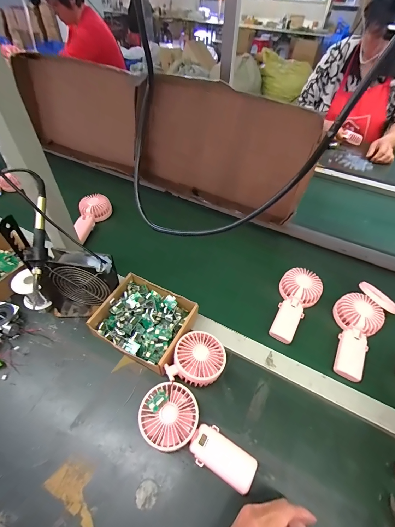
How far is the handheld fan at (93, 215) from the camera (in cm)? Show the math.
Endpoints: (108, 199), (75, 232)
Physical size ≈ 13.7 cm
Size in pixels = √((108 − 75)² + (232 − 199)²) = 47 px
Focal length ≈ 250 px
Depth = focal length × physical size ÷ size in pixels = 250 × 13.7 ÷ 47 = 72.9 cm
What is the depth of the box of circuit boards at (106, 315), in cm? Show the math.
Endpoints: (90, 316), (172, 361)
Physical size ≈ 18.4 cm
Size in pixels = √((172 − 90)² + (361 − 316)²) = 94 px
Depth = focal length × physical size ÷ size in pixels = 250 × 18.4 ÷ 94 = 48.9 cm
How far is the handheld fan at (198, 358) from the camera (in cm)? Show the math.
Endpoints: (164, 366), (225, 365)
Physical size ≈ 10.9 cm
Size in pixels = √((225 − 164)² + (366 − 365)²) = 61 px
Depth = focal length × physical size ÷ size in pixels = 250 × 10.9 ÷ 61 = 44.7 cm
